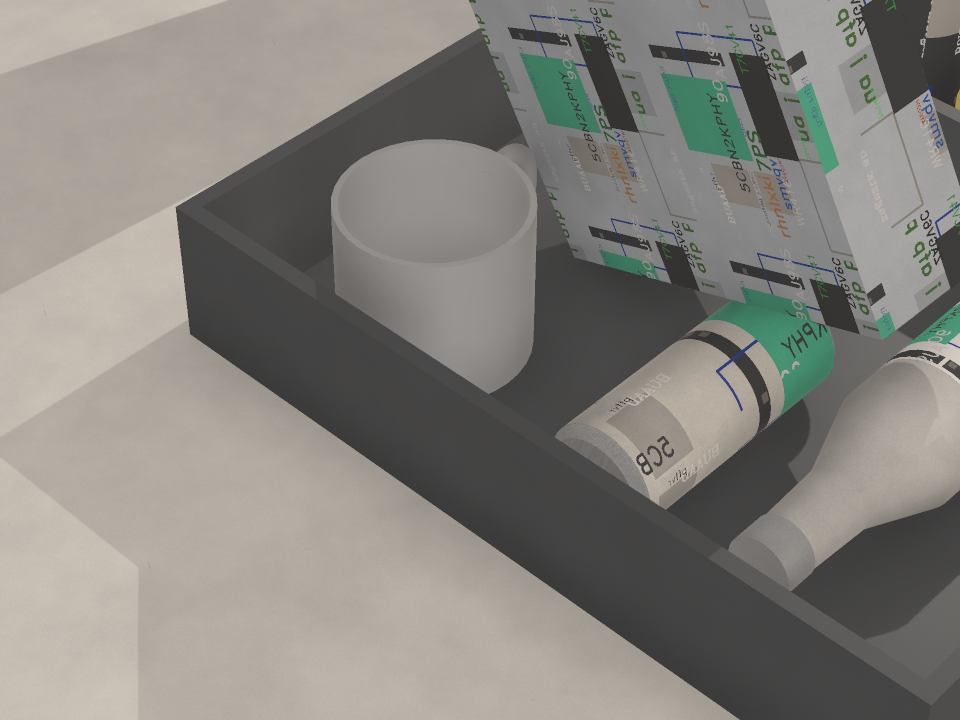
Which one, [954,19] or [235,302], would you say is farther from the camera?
[954,19]

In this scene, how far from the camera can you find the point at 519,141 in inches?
43.72

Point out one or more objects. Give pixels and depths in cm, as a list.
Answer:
- mug [443, 225]: 100.8 cm
- bottle [871, 460]: 87.3 cm

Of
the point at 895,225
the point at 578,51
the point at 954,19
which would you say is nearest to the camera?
the point at 895,225

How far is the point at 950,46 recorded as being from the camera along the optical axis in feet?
3.59

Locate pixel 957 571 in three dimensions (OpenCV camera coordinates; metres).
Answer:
(0.197, 0.087, 0.894)

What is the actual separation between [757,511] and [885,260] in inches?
5.01

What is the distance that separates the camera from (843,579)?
2.923 feet

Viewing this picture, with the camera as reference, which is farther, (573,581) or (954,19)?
(954,19)

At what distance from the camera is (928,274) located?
34.37 inches

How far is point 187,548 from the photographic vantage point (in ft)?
2.97

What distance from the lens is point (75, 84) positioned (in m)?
1.15

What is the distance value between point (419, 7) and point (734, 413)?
1.304ft

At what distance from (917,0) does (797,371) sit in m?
0.25

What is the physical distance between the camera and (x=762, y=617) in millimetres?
796

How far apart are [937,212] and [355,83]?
38.8 cm

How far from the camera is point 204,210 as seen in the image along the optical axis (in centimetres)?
95.2

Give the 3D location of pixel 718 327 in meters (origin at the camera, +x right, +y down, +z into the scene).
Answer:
(0.102, -0.014, 0.927)
